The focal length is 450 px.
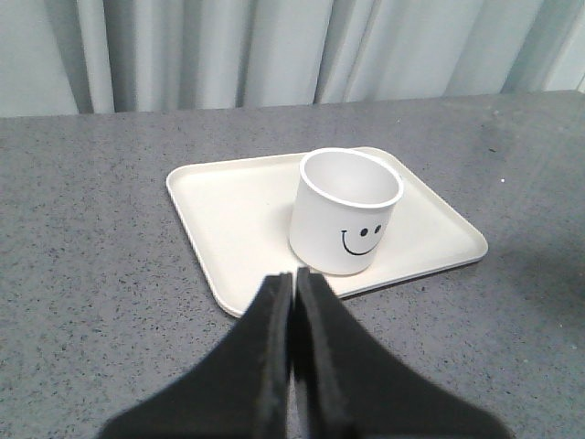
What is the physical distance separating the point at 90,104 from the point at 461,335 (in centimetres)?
51.6

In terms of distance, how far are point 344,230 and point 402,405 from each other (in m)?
0.314

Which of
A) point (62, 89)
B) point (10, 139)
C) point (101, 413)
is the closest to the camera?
point (101, 413)

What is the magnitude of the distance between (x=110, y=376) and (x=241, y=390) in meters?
0.278

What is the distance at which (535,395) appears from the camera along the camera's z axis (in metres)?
0.352

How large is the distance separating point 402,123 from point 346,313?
676 millimetres

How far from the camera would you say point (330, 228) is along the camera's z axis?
378 millimetres

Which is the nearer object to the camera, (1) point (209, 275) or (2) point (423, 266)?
(1) point (209, 275)

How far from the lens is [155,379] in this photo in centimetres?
30.6

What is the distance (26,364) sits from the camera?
0.978 feet

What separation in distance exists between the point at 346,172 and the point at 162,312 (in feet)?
0.693

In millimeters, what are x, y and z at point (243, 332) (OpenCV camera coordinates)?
(-10, 26, 86)

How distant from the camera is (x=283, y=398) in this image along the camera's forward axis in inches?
3.16

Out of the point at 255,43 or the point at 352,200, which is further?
the point at 255,43

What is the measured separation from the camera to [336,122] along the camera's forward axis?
0.691 metres

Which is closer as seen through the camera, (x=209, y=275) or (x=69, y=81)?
(x=209, y=275)

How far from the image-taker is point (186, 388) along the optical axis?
0.067 metres

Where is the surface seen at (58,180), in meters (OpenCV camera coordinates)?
(-0.237, -0.019, 0.456)

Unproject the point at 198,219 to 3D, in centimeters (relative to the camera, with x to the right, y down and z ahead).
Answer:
(-9.4, 2.1, 44.3)

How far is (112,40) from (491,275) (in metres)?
0.516

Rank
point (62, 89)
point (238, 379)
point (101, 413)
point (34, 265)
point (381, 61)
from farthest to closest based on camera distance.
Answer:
point (381, 61)
point (62, 89)
point (34, 265)
point (101, 413)
point (238, 379)

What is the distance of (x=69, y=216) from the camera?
418 millimetres

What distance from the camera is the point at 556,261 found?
50.0 centimetres
